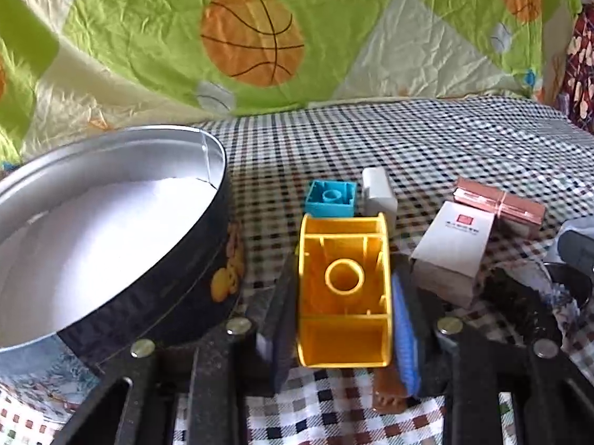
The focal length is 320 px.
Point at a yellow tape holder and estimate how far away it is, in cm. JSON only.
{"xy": [343, 293], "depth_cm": 10.6}
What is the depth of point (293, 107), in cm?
52.1
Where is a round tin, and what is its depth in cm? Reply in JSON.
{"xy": [90, 240], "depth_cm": 21.0}
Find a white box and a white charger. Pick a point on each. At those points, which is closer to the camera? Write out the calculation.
White box: at (454, 245), depth ~ 19.1 cm
White charger: at (379, 195), depth ~ 22.4 cm
Compare the depths: 19.1 < 22.4
Closer to the camera: white box
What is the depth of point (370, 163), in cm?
35.8
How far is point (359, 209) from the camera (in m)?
0.23
